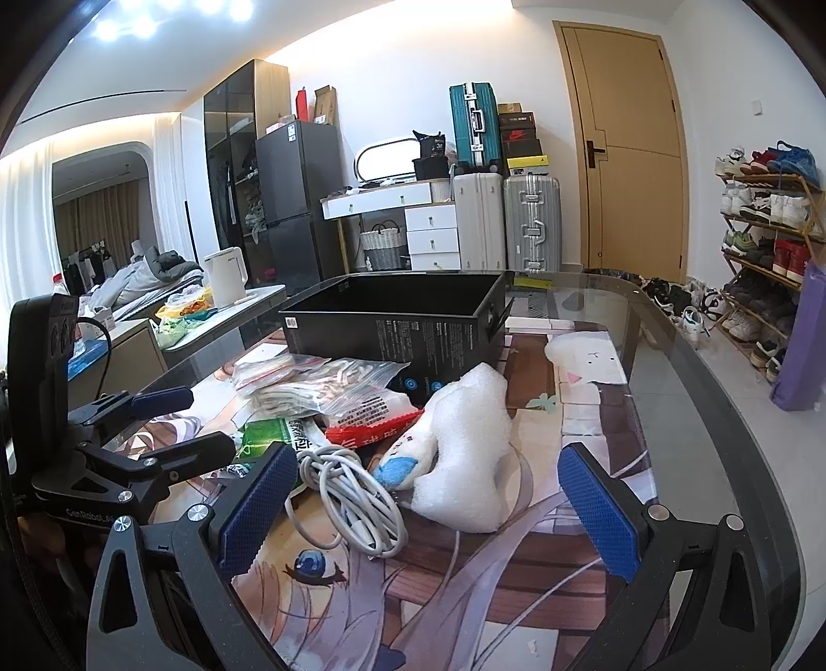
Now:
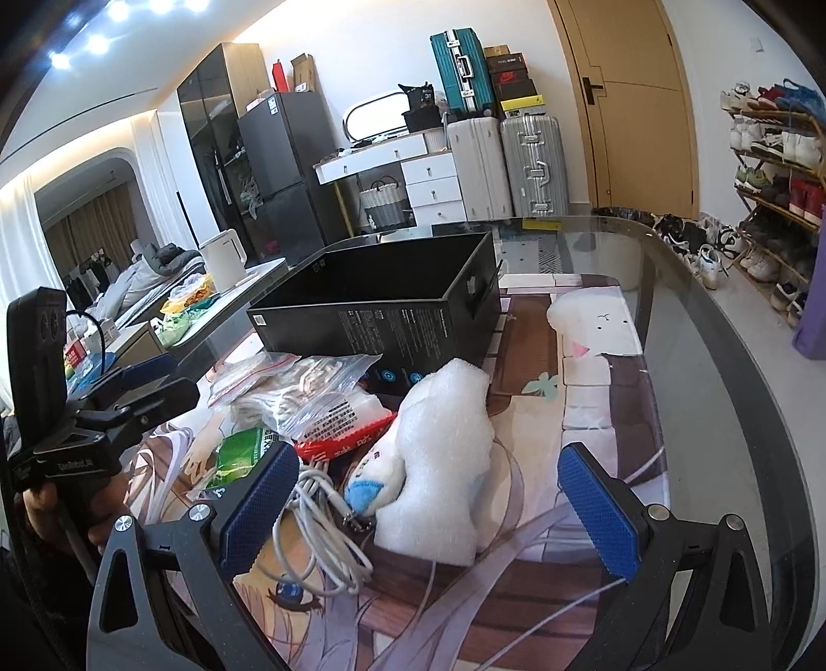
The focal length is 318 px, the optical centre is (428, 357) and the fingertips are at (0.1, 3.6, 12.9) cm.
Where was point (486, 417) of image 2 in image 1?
[506, 413]
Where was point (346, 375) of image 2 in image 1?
[377, 376]
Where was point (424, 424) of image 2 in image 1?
[460, 408]
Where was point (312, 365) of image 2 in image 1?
[346, 364]
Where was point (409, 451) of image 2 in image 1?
[444, 432]
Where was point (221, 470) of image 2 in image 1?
[249, 445]
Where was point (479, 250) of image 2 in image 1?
[496, 285]
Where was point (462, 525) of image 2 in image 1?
[488, 495]
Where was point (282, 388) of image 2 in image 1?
[317, 379]
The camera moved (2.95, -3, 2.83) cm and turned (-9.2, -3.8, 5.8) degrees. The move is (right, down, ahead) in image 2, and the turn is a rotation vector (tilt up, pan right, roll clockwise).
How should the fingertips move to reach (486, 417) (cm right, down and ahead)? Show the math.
Match in image 1: (506, 413)
Lens distortion: small
Without the rotation = (506, 413) rotated by (9.2, 3.8, -5.8) degrees = (530, 353)
Shift in y = 353 − 417 = -64 px
Pixels from centre = 353 − 357 = -4 px
Depth = (focal length × move down − pixels from centre × move ahead) / shift = (318 × (-3) − (-4) × 2.83) / (-64) = (-954 − (-11.32)) / (-64) = -942.68 / (-64) = 14.7 cm
Right of the camera ≈ 2.8 cm
Down from the camera ≈ 2.9 cm
From the fingertips = (right, down, depth) − fingertips = (2.8, 2.9, 14.7) − (0.1, 3.6, 12.9) = (2.7, -0.7, 1.8) cm
Between the fingers? no
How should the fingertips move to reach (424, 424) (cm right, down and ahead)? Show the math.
Match in image 1: (460, 408)
Lens distortion: small
Without the rotation = (460, 408) rotated by (9.2, 3.8, -5.8) degrees = (483, 352)
Shift in y = 352 − 424 = -72 px
Pixels from centre = 352 − 357 = -5 px
Depth = (focal length × move down − pixels from centre × move ahead) / shift = (318 × (-3) − (-5) × 2.83) / (-72) = (-954 − (-14.15)) / (-72) = -939.85 / (-72) = 13.1 cm
Right of the camera = (x − centre x) × depth / focal length = (424 − 428) × 13.1 / 318 = -0.2 cm
Down from the camera = (y − centre y) × depth / focal length = (424 − 357) × 13.1 / 318 = 2.8 cm
From the fingertips = (right, down, depth) − fingertips = (-0.2, 2.8, 13.1) − (0.1, 3.6, 12.9) = (-0.3, -0.8, 0.2) cm
Between the fingers? yes
